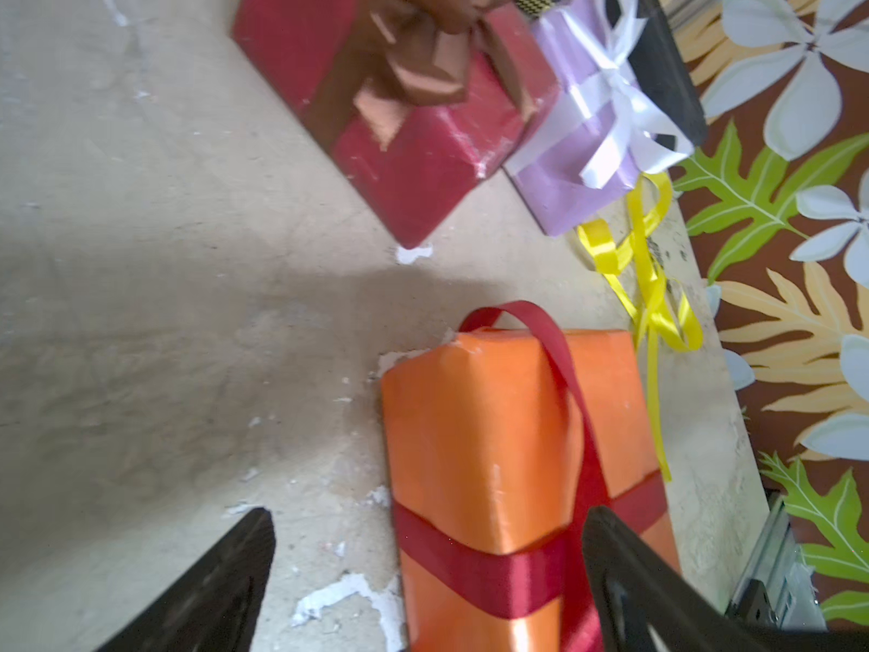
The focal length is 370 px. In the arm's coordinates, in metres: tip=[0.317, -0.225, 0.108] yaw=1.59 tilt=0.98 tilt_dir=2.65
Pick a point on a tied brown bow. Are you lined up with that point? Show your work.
Tied brown bow: pixel (423, 73)
Where the gripper would land, going straight down: (313, 500)
Gap right in the picture ≈ -0.006 m (measured in the arm's xy plane; from this camera angle, the point appears right of the landing spot)
Gap up in the picture ≈ 0.144 m
Picture right, in the arm's axes = (cos(yaw), sin(yaw)) = (cos(1.59), sin(1.59)) = (-0.019, 1.000)
Picture up, in the arm's axes = (-sin(yaw), cos(yaw)) = (-1.000, -0.019)
Move = gap right × picture right + gap up × picture up = -0.006 × (-0.019, 1.000) + 0.144 × (-1.000, -0.019) = (-0.144, -0.009) m
Goal = tip + move = (0.317, -0.225) + (-0.144, -0.009) = (0.173, -0.234) m
Distance to move = √((-0.144)² + (-0.009)²) = 0.144 m
Lined up (within 0.02 m)? 0.144 ≥ 0.02, so no
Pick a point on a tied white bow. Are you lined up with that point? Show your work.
Tied white bow: pixel (616, 101)
Where the gripper would land, going straight down: (313, 500)
Gap right in the picture ≈ 0.166 m
Gap up in the picture ≈ 0.248 m
Picture right, in the arm's axes = (cos(yaw), sin(yaw)) = (cos(1.59), sin(1.59)) = (-0.019, 1.000)
Picture up, in the arm's axes = (-sin(yaw), cos(yaw)) = (-1.000, -0.019)
Move = gap right × picture right + gap up × picture up = 0.166 × (-0.019, 1.000) + 0.248 × (-1.000, -0.019) = (-0.251, 0.161) m
Goal = tip + move = (0.317, -0.225) + (-0.251, 0.161) = (0.066, -0.064) m
Distance to move = √((-0.251)² + 0.161²) = 0.298 m
Lined up (within 0.02 m)? 0.298 ≥ 0.02, so no
